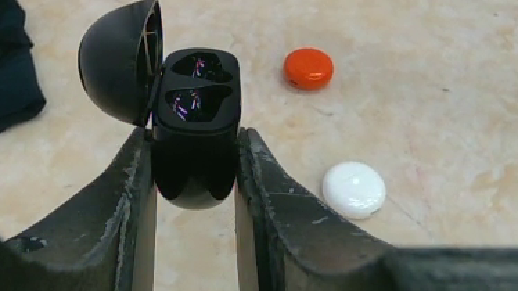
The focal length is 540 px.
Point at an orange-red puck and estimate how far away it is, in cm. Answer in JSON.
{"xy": [306, 65], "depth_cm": 53.0}
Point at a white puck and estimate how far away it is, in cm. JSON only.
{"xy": [352, 183], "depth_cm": 42.7}
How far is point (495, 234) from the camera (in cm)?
40.9
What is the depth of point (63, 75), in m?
0.566
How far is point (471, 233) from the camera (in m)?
0.411
